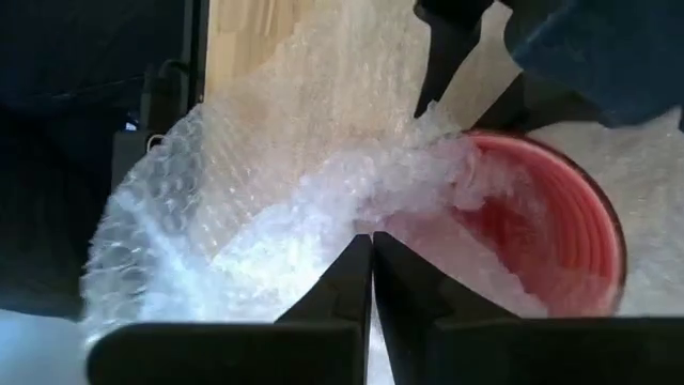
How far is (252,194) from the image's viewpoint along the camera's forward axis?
0.238 metres

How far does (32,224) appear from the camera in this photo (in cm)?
46.7

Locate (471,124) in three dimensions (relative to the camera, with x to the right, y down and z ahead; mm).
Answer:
(80, -42, 211)

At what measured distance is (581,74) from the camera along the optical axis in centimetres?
8.5

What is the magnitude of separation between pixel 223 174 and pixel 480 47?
18.4cm

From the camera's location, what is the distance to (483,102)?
208 mm

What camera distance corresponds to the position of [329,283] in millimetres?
71

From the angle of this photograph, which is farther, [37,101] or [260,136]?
[37,101]

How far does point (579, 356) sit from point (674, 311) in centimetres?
23.2

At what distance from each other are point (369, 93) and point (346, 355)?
206 millimetres

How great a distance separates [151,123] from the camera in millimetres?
214

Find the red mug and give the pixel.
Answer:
(556, 231)

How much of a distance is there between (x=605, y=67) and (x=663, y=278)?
0.180 meters

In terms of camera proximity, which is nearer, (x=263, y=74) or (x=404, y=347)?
(x=404, y=347)

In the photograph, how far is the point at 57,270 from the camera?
47.3 centimetres

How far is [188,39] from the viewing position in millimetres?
250

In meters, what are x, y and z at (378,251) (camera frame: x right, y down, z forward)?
(0.010, 0.015, 0.093)

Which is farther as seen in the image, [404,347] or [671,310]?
[671,310]
